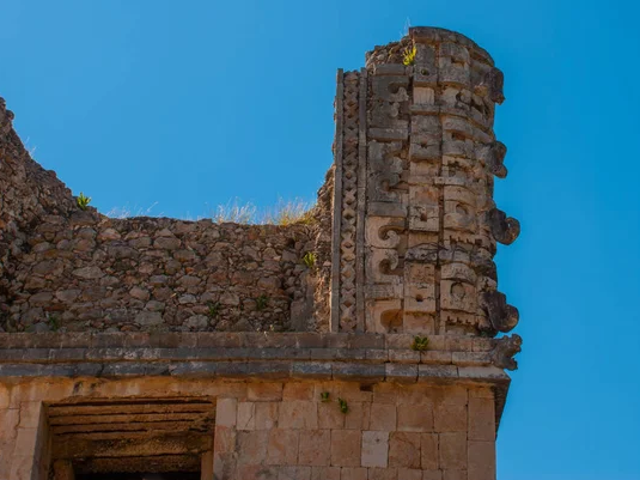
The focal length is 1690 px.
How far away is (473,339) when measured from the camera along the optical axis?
15.5m

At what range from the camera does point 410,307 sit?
16419 millimetres

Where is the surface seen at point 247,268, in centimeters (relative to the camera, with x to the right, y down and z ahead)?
(-76, 30, 1761)

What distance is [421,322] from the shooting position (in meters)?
16.4

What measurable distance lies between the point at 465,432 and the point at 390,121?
3874mm

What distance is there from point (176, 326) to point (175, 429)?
1466mm

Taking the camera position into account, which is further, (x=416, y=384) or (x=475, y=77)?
(x=475, y=77)

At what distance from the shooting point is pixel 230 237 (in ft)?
58.5

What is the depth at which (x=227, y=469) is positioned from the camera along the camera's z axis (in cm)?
1499

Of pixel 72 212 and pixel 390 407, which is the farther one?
pixel 72 212

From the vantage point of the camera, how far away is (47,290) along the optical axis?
17.5m

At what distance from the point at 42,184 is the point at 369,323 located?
425cm

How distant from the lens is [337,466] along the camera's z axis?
15.0m

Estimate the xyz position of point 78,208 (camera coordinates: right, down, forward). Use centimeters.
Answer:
(-262, -34, 1831)

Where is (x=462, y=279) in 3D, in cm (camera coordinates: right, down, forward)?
(140, 39, 1662)

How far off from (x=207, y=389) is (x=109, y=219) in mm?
3324

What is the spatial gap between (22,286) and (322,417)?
3986 mm

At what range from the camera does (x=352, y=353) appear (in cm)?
1533

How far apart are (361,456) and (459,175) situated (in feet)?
11.8

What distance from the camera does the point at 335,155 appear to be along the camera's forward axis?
17390 millimetres
